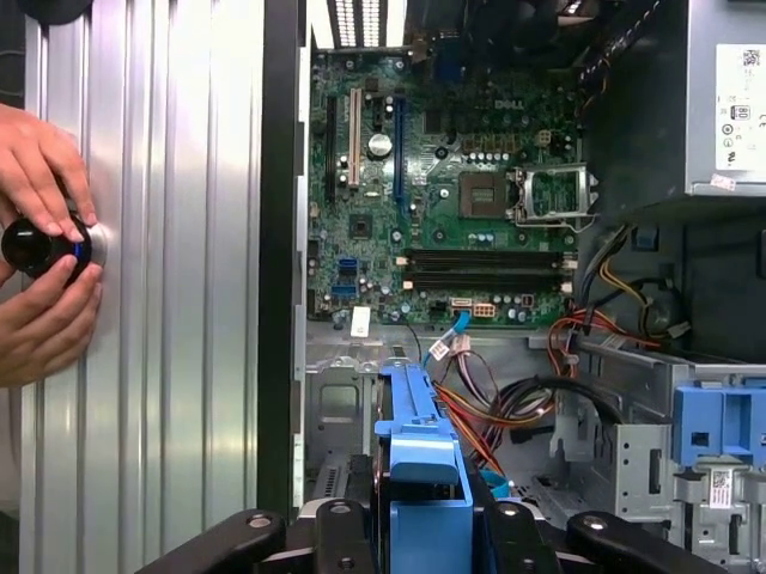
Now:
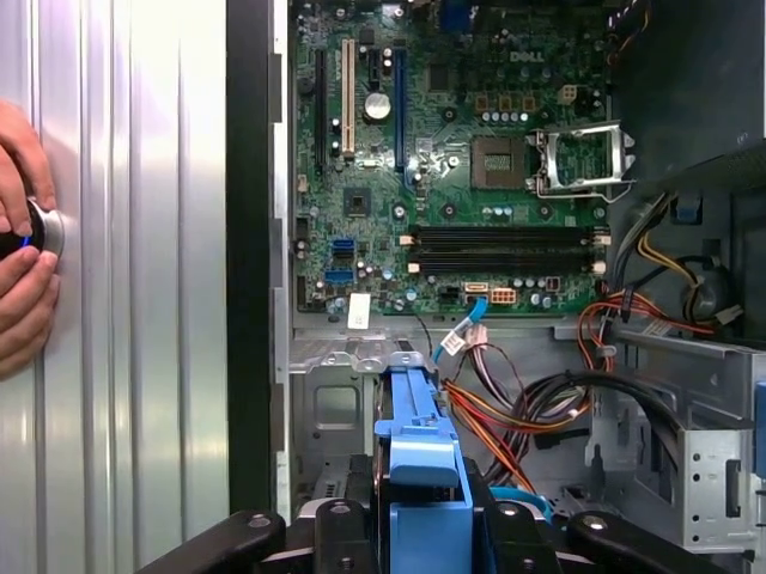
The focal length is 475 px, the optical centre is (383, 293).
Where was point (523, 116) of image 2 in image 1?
[505, 156]
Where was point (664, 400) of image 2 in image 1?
[612, 401]
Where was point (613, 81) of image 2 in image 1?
[583, 126]
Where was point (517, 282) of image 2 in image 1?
[496, 299]
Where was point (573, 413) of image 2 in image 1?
[540, 411]
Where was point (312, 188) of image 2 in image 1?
[322, 214]
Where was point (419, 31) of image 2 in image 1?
[417, 81]
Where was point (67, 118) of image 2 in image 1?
[111, 147]
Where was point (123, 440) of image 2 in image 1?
[153, 428]
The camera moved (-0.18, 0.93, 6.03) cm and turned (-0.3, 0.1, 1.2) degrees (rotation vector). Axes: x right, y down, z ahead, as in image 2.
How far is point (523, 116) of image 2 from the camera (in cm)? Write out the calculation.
Same point in image 1: (505, 156)
Lens distortion: small
With the camera's turn undone = (505, 156) rotated by (0.3, -0.1, -1.2) degrees = (501, 151)
Disparity in y = 151 − 116 = 35 px
Pixels from centre = 151 − 293 = -142 px
Depth = (focal length × move down − pixels from centre × move ahead) / disparity = (475 × 0.93 − (-142) × 6.03) / 35 = (441.75 − (-856.26)) / 35 = 1298.01 / 35 = 37.1 cm
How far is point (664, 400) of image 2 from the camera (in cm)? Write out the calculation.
Same point in image 1: (612, 401)
Lens distortion: small
With the camera's turn undone = (612, 401) rotated by (0.3, -0.1, -1.2) degrees = (613, 393)
Disparity in x = 613 − 664 = -51 px
Pixels from centre = 613 − 383 = 230 px
Depth = (focal length × move right − pixels from centre × move ahead) / disparity = (475 × (-0.18) − 230 × 6.03) / (-51) = (-85.5 − 1386.9) / (-51) = -1472.4 / (-51) = 28.9 cm
